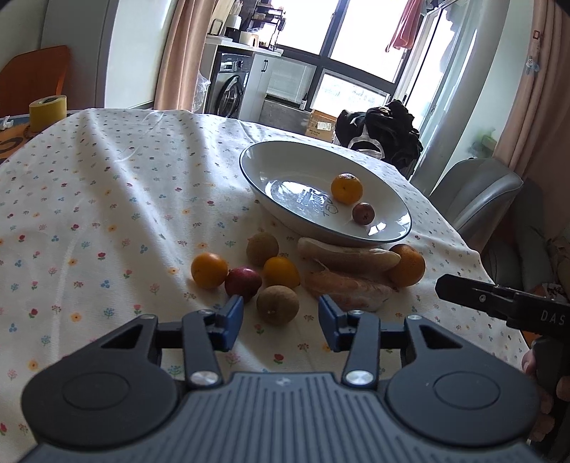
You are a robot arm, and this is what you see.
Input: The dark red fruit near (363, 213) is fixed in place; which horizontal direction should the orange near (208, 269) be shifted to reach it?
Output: Right
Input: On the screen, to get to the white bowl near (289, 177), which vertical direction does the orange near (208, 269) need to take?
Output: Up
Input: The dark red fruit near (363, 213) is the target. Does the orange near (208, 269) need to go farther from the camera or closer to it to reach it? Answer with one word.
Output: Farther
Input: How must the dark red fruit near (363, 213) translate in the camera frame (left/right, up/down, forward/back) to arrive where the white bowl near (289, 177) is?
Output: Left 0.083 m, then up 0.049 m, then forward 0.042 m
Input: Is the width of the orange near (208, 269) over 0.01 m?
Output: Yes
